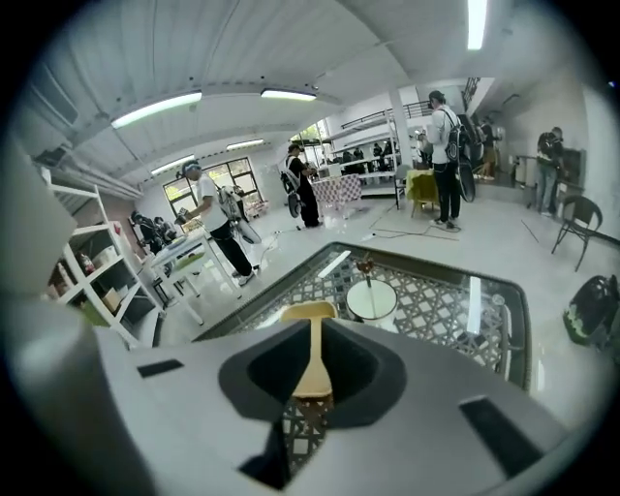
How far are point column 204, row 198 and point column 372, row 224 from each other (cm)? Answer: 225.8 cm.
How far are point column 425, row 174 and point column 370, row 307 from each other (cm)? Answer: 223.7 cm.
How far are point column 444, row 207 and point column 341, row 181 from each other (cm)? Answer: 166.0 cm.
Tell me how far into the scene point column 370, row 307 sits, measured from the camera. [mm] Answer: 197 mm.
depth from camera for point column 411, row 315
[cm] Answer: 25.6 cm.
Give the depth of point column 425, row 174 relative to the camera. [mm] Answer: 1589 mm.
